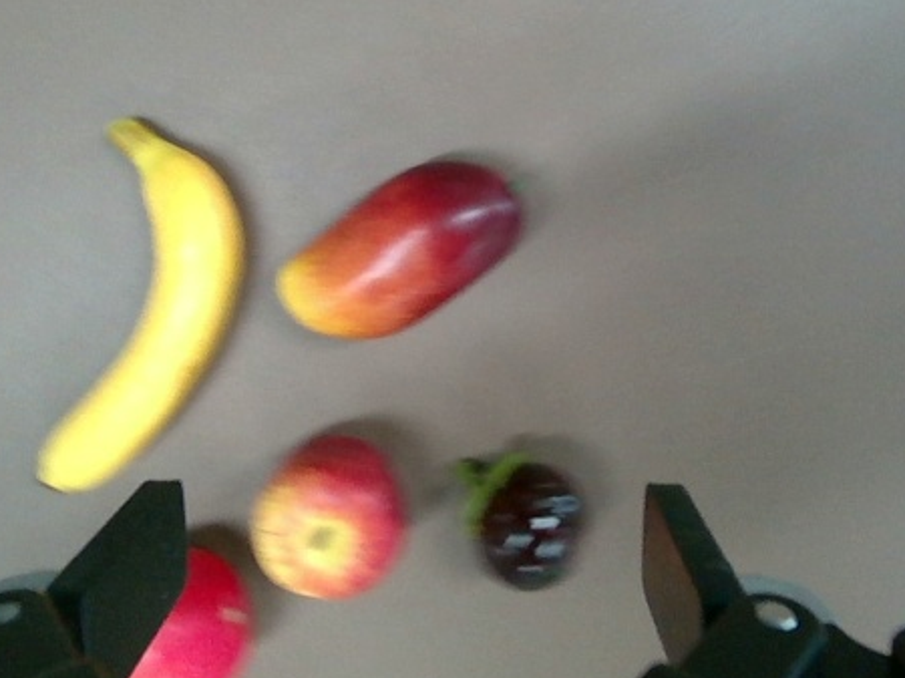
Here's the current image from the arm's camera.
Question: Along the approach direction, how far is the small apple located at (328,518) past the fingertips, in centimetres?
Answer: 18.8 cm

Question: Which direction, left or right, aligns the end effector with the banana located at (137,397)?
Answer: Left

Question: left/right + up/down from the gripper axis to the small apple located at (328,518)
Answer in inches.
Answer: 2.1 in left, 3.5 in down

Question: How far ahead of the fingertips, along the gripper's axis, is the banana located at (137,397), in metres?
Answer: 0.216 m

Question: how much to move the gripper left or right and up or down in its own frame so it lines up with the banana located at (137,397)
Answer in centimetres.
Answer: 15.0 cm left, 3.9 cm down

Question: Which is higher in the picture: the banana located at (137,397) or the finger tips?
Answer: The banana located at (137,397)

